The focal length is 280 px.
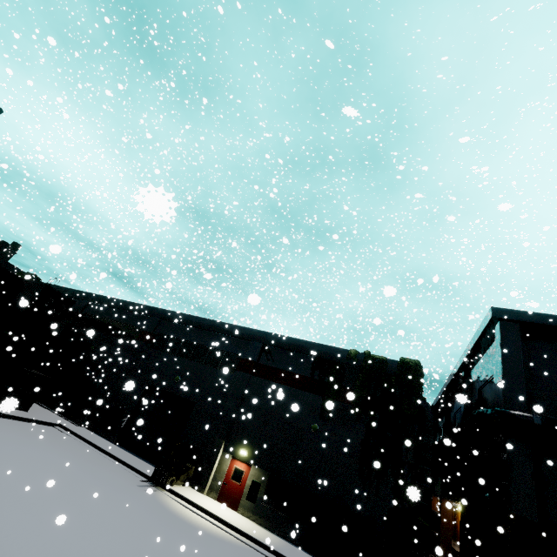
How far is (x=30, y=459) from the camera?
12617 millimetres

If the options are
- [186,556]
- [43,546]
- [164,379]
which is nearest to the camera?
[43,546]

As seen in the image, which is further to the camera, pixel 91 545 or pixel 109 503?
pixel 109 503

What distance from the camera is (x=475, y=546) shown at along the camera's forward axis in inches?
722

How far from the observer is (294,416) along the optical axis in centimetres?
1808

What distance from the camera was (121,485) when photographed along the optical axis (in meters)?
14.0

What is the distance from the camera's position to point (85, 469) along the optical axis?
558 inches

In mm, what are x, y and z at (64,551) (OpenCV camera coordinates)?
(-5841, 7459, 7613)

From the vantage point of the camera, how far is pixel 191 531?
1196cm

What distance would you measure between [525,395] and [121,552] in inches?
768

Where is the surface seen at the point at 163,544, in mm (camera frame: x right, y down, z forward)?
(-4144, 9554, 10008)

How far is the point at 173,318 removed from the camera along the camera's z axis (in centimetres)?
2569

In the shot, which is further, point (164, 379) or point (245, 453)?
point (164, 379)

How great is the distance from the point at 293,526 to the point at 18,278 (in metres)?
25.2

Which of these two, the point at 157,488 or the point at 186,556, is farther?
the point at 157,488

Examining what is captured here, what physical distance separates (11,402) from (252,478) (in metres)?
17.8

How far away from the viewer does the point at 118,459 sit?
682 inches

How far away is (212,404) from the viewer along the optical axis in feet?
66.1

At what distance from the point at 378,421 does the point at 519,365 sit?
8.67 m

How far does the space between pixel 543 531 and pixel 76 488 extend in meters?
20.6

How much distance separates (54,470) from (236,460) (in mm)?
9450

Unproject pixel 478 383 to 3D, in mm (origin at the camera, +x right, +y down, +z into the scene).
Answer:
(16069, 8437, 22406)

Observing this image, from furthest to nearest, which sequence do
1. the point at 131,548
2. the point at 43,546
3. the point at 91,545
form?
the point at 131,548 → the point at 91,545 → the point at 43,546
